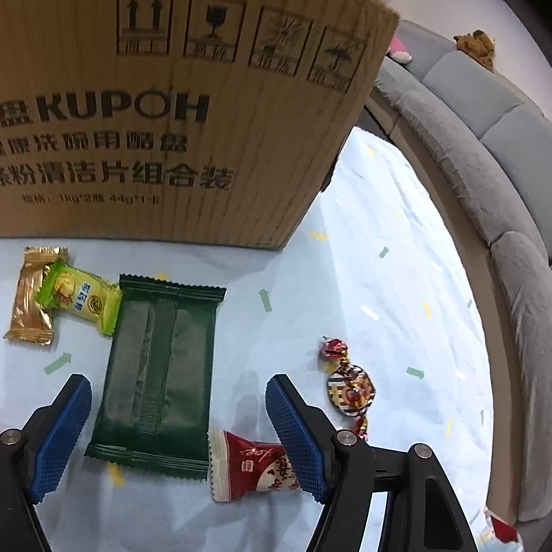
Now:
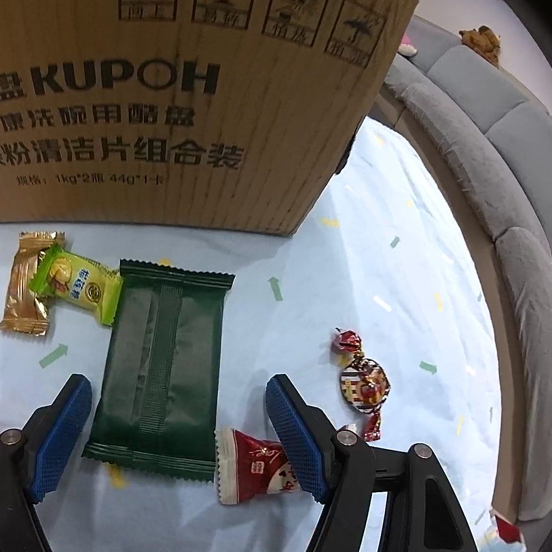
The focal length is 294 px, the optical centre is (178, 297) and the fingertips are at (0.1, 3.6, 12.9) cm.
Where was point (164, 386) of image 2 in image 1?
[161, 391]
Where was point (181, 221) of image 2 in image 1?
[176, 237]
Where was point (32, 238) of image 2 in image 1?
[36, 253]
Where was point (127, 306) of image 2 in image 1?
[126, 317]
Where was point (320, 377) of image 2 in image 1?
[308, 383]
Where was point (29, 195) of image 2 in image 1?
[34, 212]
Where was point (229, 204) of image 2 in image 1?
[220, 222]
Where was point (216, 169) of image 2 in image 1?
[208, 190]
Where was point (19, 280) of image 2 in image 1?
[25, 292]
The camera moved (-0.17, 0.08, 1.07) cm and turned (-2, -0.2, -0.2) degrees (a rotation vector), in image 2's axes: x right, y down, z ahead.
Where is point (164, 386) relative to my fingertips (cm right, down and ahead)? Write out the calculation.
Same point in image 1: (161, 391)
Lens distortion: small
Corrected for the turn = (161, 391) rotated by (2, 0.2, 0.2) degrees = (162, 380)
Disparity in y = 380 - 386 = -6 px, too small to triangulate
Depth ≈ 11.4 cm
Right of the camera ≈ -0.6 cm
Down from the camera ≈ 3.6 cm
Offset = (right, down, depth) - fingertips = (-0.6, 3.6, 11.4) - (0.1, 3.6, 12.9) = (-0.7, 0.0, -1.5) cm
Between the fingers? yes
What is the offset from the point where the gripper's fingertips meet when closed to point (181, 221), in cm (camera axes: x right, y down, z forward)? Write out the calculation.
Same point in image 1: (176, 237)
Lens distortion: small
Corrected for the turn = (176, 237) rotated by (2, 0.2, 0.2) degrees = (177, 226)
Disparity in y = 226 - 221 = 5 px, too small to triangulate
Depth ≈ 15.0 cm
Right of the camera = (x - centre x) · depth / focal length = (181 - 178) · 15.0 / 294 = 0.2 cm
Down from the camera = (y - centre y) · depth / focal length = (221 - 297) · 15.0 / 294 = -3.9 cm
Offset = (right, down, depth) - fingertips = (0.2, -3.9, 15.0) - (0.1, 3.6, 12.9) = (0.1, -7.5, 2.1) cm
Between the fingers? no
